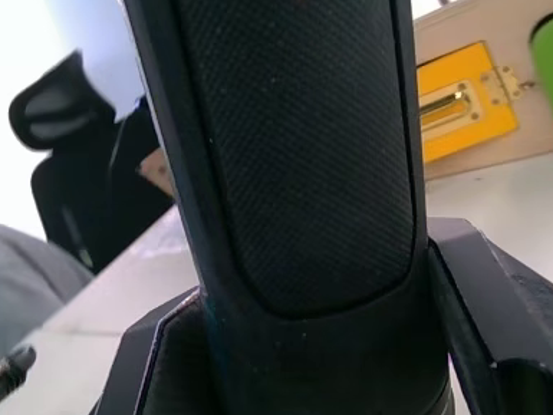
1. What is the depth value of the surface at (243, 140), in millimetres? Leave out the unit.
61
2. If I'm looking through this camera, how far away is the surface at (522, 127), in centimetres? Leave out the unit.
39.3
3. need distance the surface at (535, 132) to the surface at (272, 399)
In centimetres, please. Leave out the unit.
37.2
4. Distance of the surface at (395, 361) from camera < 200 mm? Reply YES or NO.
YES
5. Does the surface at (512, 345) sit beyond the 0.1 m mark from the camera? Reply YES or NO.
NO
